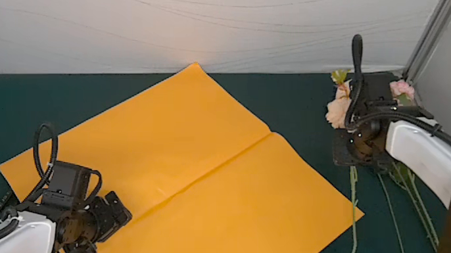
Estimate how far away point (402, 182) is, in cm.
102.4
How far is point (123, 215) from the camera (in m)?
0.85
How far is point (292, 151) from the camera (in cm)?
108.6
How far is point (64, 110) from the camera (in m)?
1.16
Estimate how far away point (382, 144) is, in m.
0.70
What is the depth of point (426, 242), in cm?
94.9
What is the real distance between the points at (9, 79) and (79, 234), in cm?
60.1
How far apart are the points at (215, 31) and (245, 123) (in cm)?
23.5
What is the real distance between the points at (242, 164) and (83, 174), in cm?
42.6
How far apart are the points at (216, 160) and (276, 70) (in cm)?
36.3
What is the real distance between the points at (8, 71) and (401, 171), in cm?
97.2
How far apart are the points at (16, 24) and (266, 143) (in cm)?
65.4
